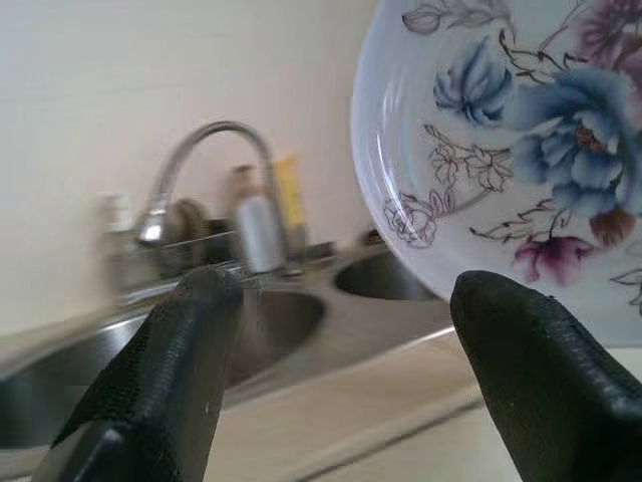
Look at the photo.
Q1. I'd like the distance from the camera to the plate @ column 522, row 172. Measure in cm. Answer in a sentence.
A1. The plate @ column 522, row 172 lies at roughly 18.7 centimetres from the camera.

Q2. How far are the plate @ column 522, row 172 and the surface at column 496, row 162 from each other, in cm? Answer in a sentence.
A2. The straight-line distance between the plate @ column 522, row 172 and the surface at column 496, row 162 is 1.3 centimetres.

Q3. Depth to the surface at column 565, row 96, please. Measure in cm. Answer in a sentence.
A3. Measured from the camera, the surface at column 565, row 96 is 17.2 centimetres away.

Q4. camera to the surface at column 317, row 104 distance pls
Measure in cm. Answer in a sentence.
A4. The z-distance from the camera to the surface at column 317, row 104 is 80.5 centimetres.

